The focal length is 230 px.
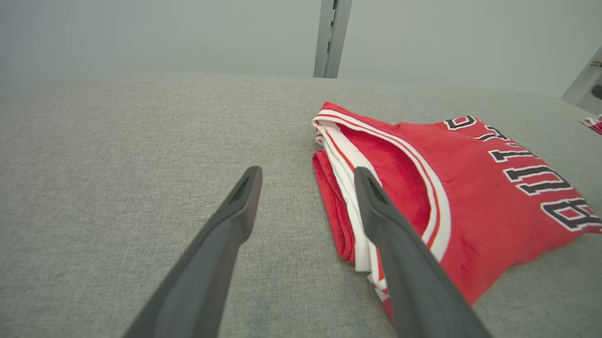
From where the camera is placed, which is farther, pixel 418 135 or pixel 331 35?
pixel 331 35

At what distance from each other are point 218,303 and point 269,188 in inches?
5.01

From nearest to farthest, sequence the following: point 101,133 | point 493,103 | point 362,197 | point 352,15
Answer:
point 362,197 < point 101,133 < point 493,103 < point 352,15

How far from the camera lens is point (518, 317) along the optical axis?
0.459 ft

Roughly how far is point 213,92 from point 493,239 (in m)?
0.330

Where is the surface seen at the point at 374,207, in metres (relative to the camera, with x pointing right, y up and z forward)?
(0.026, -0.016, 0.082)

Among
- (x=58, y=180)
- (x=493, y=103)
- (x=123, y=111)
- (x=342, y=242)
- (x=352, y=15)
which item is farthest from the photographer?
(x=352, y=15)

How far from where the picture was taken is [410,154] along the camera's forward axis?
187 millimetres

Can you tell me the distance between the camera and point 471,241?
147 mm

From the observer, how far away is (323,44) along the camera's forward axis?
639 millimetres

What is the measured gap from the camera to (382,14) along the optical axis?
60.6 cm

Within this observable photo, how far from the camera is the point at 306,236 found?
0.165 m

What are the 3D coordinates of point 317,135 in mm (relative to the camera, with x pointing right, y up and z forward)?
(15, 25, 226)

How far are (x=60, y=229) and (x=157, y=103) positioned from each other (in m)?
0.174

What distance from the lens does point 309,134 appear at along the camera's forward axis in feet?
0.820

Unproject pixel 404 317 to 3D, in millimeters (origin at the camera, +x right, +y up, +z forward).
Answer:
(27, -42, 60)

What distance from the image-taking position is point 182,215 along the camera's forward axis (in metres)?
0.167

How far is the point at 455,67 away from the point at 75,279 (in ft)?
3.109

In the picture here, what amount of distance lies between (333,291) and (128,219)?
15.0cm

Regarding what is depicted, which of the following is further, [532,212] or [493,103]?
[493,103]

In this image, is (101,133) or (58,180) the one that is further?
(101,133)

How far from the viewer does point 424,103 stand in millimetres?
338

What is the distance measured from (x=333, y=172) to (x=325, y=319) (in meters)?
0.106
